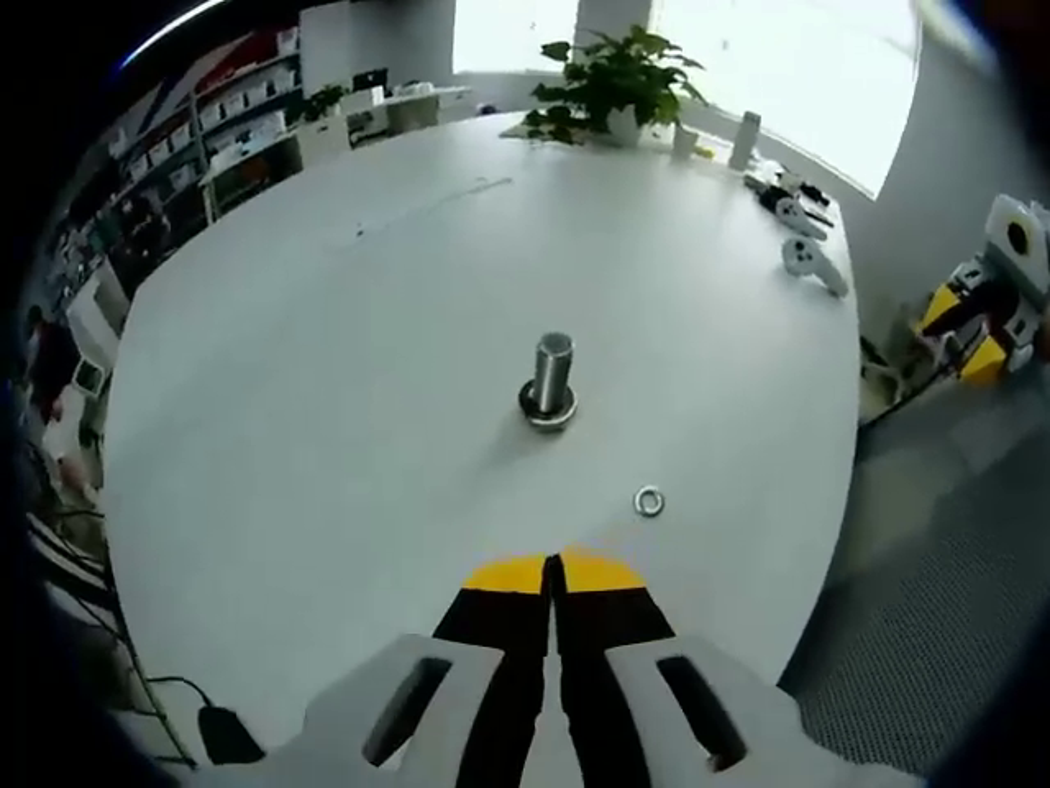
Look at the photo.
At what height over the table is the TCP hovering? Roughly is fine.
The tips are 66 millimetres up.
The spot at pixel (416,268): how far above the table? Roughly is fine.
It's 0 millimetres up.
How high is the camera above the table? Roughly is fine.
It's 197 millimetres up.
